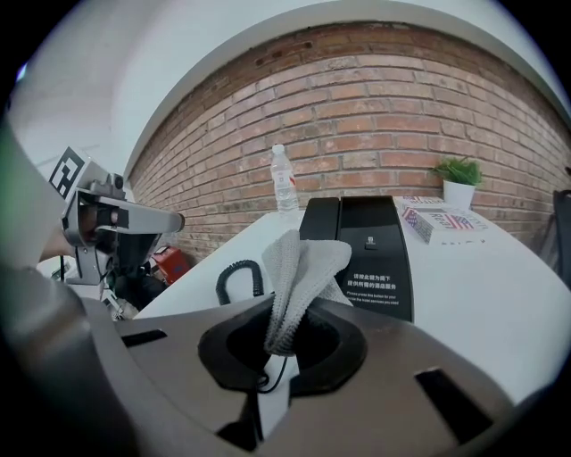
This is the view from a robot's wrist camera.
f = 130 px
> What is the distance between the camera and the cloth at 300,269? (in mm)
104 mm
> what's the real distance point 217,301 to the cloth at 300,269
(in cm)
15.1 cm
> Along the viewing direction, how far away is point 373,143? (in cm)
33.9 cm
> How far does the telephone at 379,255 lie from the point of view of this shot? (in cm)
11.1 cm
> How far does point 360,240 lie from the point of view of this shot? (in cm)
13.0 cm
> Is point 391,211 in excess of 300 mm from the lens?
nope
